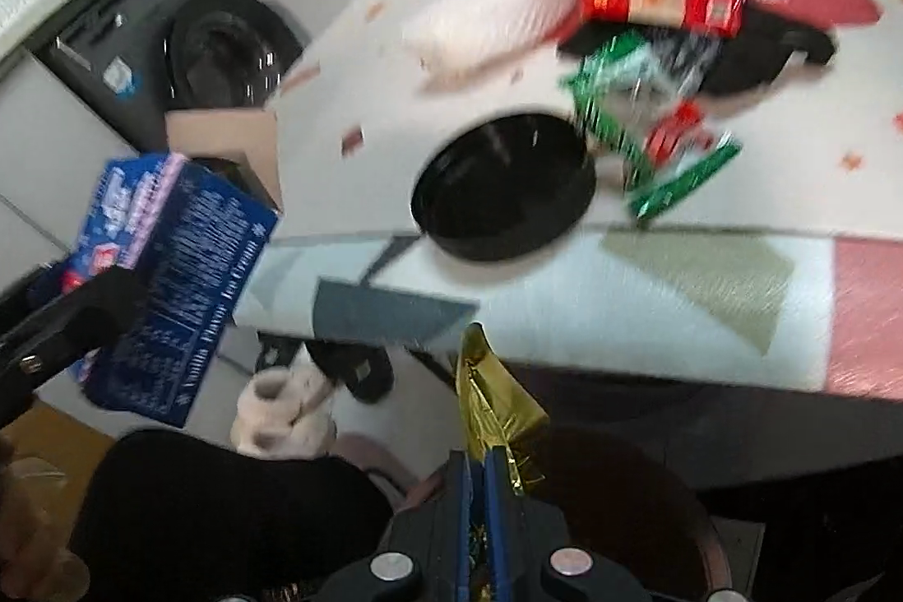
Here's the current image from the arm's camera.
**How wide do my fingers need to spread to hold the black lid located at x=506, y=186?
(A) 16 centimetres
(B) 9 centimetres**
B

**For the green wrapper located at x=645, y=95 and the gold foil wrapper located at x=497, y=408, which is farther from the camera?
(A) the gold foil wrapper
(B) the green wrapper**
B

